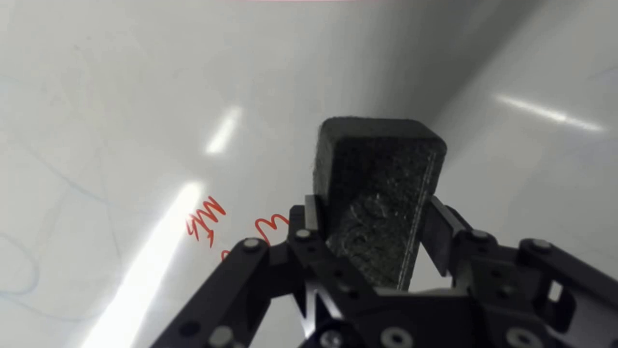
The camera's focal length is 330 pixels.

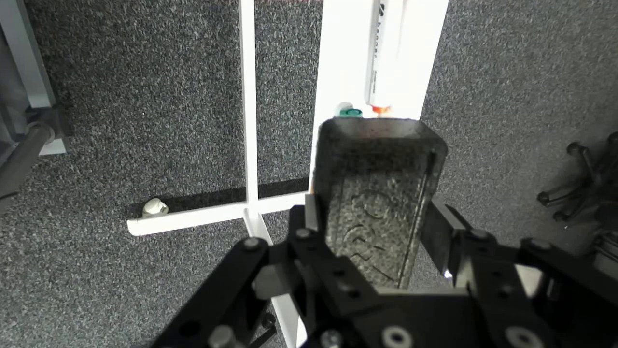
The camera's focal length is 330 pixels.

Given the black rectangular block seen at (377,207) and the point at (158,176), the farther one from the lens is the point at (158,176).
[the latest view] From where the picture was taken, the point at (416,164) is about 13.6 cm away.
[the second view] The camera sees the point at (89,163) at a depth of 98.2 cm.
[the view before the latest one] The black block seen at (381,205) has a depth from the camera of 14.1 cm.
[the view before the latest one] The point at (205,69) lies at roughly 20.2 cm from the camera.
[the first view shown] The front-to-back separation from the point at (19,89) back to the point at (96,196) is 3.4 cm.
